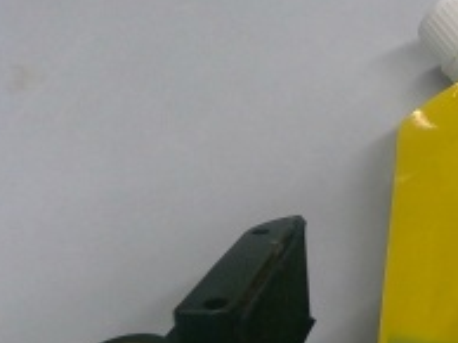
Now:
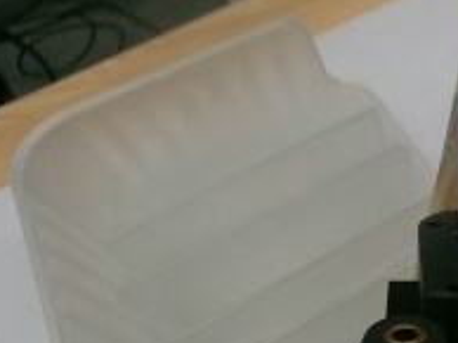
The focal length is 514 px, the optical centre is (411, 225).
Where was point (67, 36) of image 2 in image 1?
out of view
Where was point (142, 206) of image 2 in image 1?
out of view
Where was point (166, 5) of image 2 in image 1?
out of view
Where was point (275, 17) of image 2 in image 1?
out of view
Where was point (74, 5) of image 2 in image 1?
out of view
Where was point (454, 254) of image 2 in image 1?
on the gripper
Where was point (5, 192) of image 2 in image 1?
out of view
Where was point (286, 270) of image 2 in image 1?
out of view
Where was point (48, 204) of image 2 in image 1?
out of view
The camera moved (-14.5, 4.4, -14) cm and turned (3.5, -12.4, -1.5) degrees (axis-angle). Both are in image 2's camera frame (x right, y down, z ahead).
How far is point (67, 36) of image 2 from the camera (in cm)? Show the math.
In image 1: out of view, so can't triangulate
Depth by eye: about 134.6 cm
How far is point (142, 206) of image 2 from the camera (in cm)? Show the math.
In image 1: out of view, so can't triangulate
Depth by eye: about 22.7 cm
